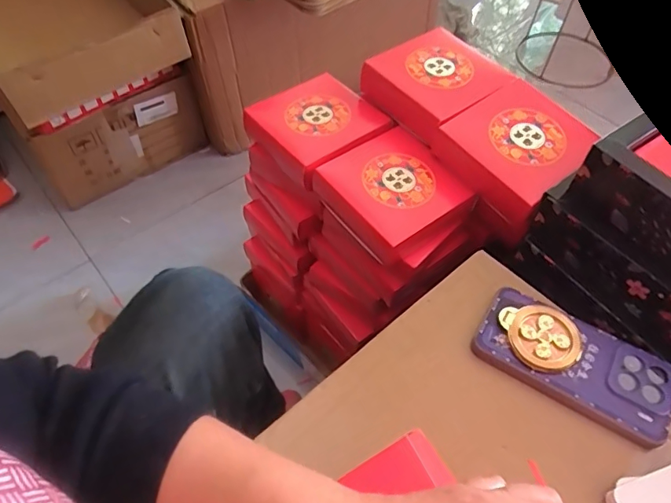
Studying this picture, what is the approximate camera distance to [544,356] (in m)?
0.384

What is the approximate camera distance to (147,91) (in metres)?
0.986

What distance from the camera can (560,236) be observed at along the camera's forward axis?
1.503 ft

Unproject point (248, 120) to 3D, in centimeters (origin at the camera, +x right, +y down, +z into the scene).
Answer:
(-10.6, -16.0, 58.2)

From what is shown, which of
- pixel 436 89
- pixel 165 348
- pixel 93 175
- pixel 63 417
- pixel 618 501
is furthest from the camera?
pixel 93 175

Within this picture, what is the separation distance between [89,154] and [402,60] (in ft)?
2.293

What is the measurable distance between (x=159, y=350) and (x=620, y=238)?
40.8 centimetres

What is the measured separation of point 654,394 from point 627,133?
0.221 metres

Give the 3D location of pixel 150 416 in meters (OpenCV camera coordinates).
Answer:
(-0.099, 0.088, 0.254)

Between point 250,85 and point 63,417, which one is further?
point 250,85

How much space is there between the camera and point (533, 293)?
0.428m

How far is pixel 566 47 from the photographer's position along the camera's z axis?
1.447 meters

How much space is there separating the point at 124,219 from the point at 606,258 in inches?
37.48

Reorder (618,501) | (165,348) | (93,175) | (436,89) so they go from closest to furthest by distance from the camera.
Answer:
(618,501)
(165,348)
(436,89)
(93,175)

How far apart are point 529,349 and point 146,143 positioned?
936 millimetres

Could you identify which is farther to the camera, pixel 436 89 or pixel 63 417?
pixel 436 89

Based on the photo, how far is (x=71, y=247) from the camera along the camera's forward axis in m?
1.008

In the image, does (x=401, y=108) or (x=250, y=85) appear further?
(x=250, y=85)

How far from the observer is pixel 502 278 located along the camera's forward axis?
43.6 cm

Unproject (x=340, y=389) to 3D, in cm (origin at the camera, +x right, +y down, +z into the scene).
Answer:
(0.4, 11.1, 38.2)

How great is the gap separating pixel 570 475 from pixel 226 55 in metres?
0.939

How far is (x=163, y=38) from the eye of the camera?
81.4cm

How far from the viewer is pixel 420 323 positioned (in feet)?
1.364
